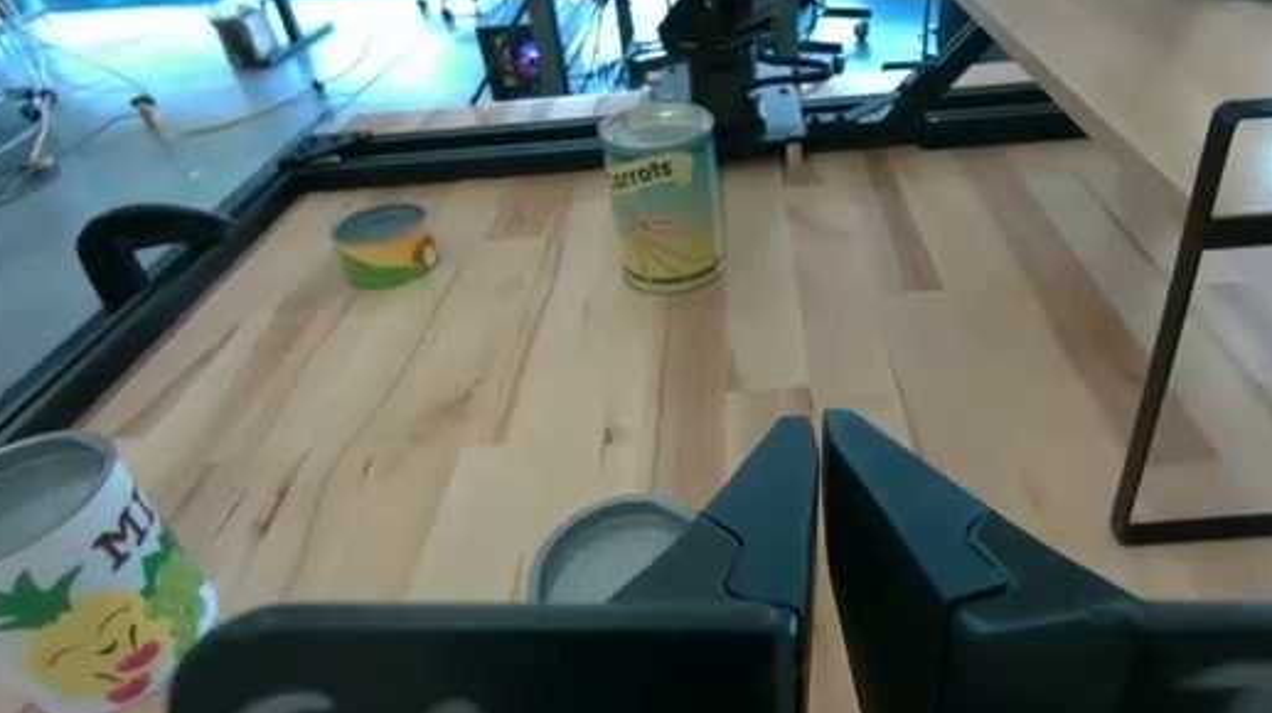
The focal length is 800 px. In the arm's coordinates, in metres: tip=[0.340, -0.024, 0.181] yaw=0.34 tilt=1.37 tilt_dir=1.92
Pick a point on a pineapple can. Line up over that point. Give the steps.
Pineapple can: pixel (55, 574)
Spot straight below the gripper: below the image
Error right in the image ≈ -0.240 m
Error up in the image ≈ 0.091 m
Image right, in the arm's axes = (cos(yaw), sin(yaw)) = (cos(0.34), sin(0.34)) = (0.943, 0.333)
Image up, in the arm's axes = (-sin(yaw), cos(yaw)) = (-0.333, 0.943)
Move = error right · image right + error up · image up = -0.240 · (0.943, 0.333) + 0.091 · (-0.333, 0.943) = (-0.257, 0.006) m
New position = tip + move = (0.340, -0.024) + (-0.257, 0.006) = (0.083, -0.018) m
Distance to move = √((-0.257)² + 0.006²) = 0.257 m
Lined up before moving (within 0.02 m)? 0.257 ≥ 0.02, so no
